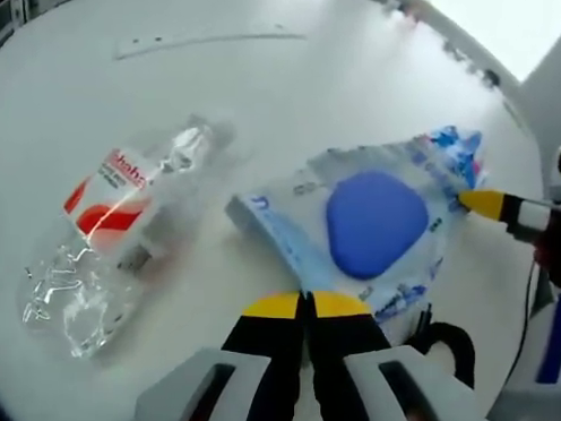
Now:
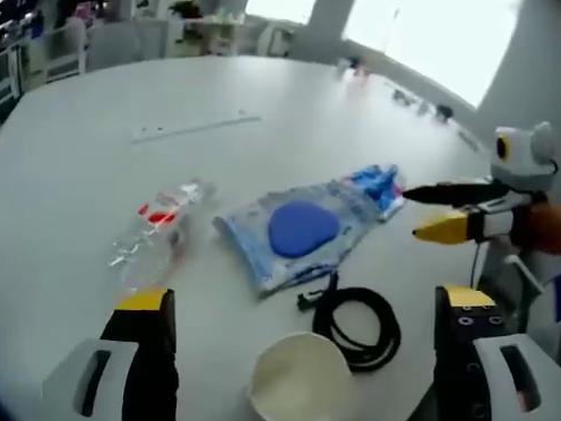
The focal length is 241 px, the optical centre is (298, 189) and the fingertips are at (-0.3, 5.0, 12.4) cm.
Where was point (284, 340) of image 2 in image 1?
out of view
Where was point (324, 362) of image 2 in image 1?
out of view
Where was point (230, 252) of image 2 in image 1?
[257, 266]
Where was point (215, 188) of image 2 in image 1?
[232, 133]
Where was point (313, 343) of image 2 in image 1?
out of view
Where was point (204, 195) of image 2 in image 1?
[210, 147]
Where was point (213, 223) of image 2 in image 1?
[227, 208]
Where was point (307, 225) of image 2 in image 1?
[390, 215]
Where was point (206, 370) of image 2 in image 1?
out of view
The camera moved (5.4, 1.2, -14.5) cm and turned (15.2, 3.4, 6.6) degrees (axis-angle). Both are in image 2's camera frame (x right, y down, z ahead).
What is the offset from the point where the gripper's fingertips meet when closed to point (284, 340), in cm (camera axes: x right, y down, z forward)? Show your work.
Match in image 1: out of view, so can't triangulate
Depth ≈ 13.9 cm
Right of the camera ≈ -1.0 cm
Down from the camera ≈ 10.1 cm
Offset = (right, down, depth) - fingertips = (-1.0, 10.1, 13.9) - (-0.3, 5.0, 12.4) = (-0.7, 5.1, 1.5) cm
Between the fingers? no
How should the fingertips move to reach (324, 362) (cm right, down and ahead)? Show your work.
Match in image 1: out of view, so can't triangulate
Depth ≈ 13.2 cm
Right of the camera ≈ 1.7 cm
Down from the camera ≈ 11.7 cm
Offset = (right, down, depth) - fingertips = (1.7, 11.7, 13.2) - (-0.3, 5.0, 12.4) = (2.0, 6.7, 0.8) cm
Between the fingers? no
